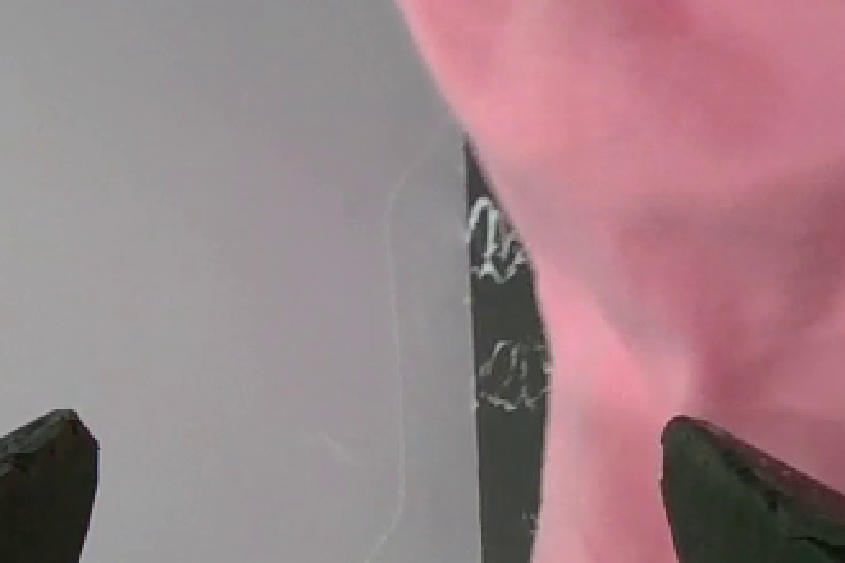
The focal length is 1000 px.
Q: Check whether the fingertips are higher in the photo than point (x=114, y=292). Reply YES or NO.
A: NO
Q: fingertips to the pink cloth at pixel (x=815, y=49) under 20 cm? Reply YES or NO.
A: YES
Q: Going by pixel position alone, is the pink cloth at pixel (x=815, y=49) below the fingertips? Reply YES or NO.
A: NO
